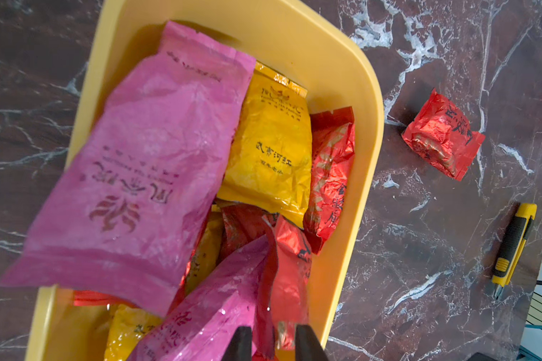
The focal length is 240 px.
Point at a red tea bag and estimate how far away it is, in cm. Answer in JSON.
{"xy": [440, 136], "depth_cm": 24.8}
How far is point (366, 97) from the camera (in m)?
0.162
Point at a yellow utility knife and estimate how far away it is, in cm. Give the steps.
Pixel: (513, 243)
Opposite edges: (493, 295), (528, 203)
Size in the image = sqrt((528 - 493)^2 + (295 - 203)^2) = 98 px
Actual size: about 15.0 cm
Distance from the camera = focal length * actual size / size in the image = 240 * 15.0 / 98 = 36.7 cm
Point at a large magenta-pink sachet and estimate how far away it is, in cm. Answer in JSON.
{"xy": [115, 228], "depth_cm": 8.7}
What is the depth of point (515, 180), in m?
0.381
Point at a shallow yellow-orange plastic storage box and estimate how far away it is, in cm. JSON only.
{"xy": [260, 21], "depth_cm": 13.7}
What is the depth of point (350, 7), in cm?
21.4
